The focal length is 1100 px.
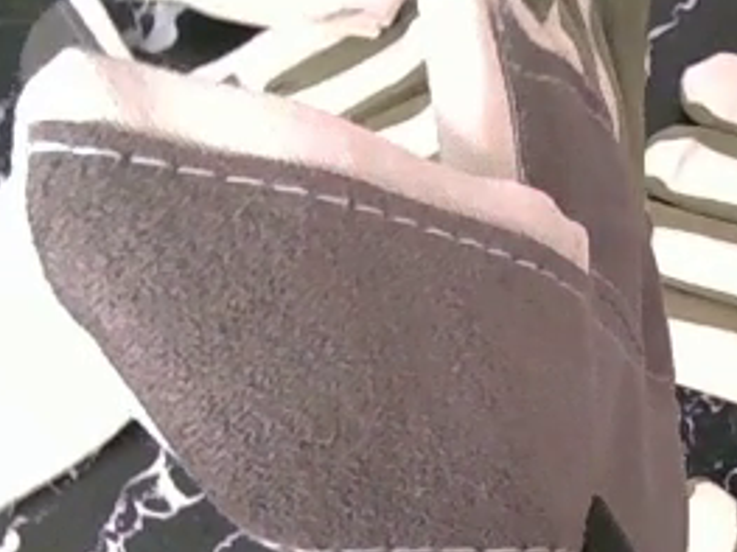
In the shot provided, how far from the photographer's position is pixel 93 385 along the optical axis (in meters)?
0.449

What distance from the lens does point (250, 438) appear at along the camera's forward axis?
9.4cm

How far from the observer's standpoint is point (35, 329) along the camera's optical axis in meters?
0.468

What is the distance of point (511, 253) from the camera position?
10.7 centimetres

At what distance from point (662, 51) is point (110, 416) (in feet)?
0.875

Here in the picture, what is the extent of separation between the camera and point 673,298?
0.401 meters

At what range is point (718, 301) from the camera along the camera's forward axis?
0.395 metres

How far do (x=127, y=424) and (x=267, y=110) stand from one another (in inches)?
14.40

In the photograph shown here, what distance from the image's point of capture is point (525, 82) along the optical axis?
140 millimetres

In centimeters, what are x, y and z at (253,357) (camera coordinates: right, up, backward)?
(-0.9, -0.7, -9.3)

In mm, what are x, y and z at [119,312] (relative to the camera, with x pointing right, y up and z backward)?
(-19, -3, -90)

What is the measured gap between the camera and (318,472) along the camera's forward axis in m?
0.096

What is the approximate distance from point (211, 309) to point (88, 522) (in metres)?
0.366

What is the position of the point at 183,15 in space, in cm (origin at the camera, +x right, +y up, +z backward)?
(-8.0, 11.5, -52.4)

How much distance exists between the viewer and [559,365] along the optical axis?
11.1 centimetres
